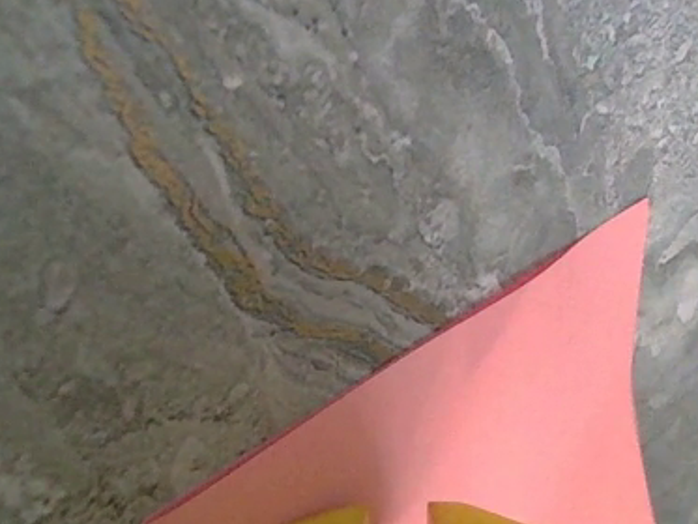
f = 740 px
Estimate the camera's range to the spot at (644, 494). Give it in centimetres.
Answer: It's roughly 17.0cm from the lens.
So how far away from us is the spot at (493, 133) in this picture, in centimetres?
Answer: Its depth is about 9.0cm.
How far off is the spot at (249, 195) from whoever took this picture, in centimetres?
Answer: It's roughly 6.8cm from the lens.
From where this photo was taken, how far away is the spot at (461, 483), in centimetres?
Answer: Its depth is about 10.8cm.
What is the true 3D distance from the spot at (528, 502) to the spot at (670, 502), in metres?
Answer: Around 0.083m.
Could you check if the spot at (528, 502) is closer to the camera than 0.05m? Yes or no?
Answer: No.
